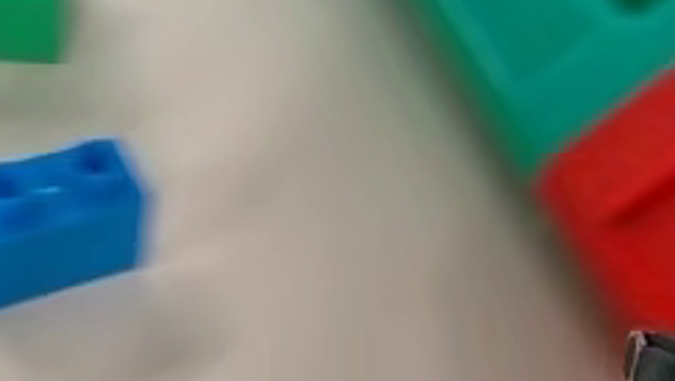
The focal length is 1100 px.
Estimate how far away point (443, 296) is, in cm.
20.7
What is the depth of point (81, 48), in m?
0.241
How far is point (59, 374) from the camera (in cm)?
19.1
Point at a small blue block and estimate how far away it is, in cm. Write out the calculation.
Position in the image: (48, 223)
Edges: (32, 155), (71, 286)
Apparent size = √((71 - 32)² + (286 - 155)²) = 137 px
Real size ≈ 2.5 cm
Depth = focal length × real size / apparent size = 1100 × 2.5 / 137 = 20.1 cm
